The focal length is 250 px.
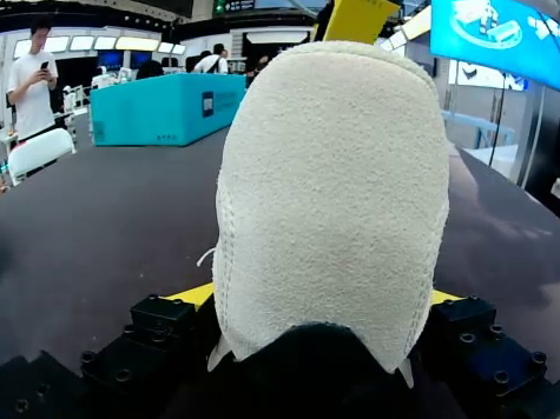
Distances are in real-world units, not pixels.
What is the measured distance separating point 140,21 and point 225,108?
7.499 metres

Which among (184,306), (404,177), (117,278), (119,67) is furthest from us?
(119,67)

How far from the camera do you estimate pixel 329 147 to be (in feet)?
0.175

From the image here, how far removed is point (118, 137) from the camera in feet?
1.517

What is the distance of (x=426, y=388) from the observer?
0.252 feet

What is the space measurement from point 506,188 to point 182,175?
51.3 cm

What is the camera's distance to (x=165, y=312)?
7.3cm

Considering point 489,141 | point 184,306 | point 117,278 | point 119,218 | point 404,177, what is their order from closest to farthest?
point 404,177, point 184,306, point 117,278, point 119,218, point 489,141

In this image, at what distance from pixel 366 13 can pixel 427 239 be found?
8.5 cm

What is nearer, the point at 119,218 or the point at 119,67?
the point at 119,218

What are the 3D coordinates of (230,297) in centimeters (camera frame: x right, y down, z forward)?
(-1.4, 2.4, 6.5)

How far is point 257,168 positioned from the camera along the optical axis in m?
0.058

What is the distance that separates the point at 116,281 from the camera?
0.142 metres

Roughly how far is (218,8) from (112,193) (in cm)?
759.8

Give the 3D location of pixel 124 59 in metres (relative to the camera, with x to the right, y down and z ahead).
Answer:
(-4.355, -3.798, 4.802)

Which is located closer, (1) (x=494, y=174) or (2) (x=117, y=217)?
(2) (x=117, y=217)

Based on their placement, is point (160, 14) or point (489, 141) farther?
point (160, 14)

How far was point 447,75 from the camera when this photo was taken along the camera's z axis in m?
3.512

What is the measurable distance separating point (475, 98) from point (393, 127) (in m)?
4.432

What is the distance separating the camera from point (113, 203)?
241 mm

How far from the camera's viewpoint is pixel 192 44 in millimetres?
5887

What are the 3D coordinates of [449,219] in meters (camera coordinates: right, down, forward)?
(0.175, 0.014, 0.217)

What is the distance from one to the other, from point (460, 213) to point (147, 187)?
37.1 centimetres
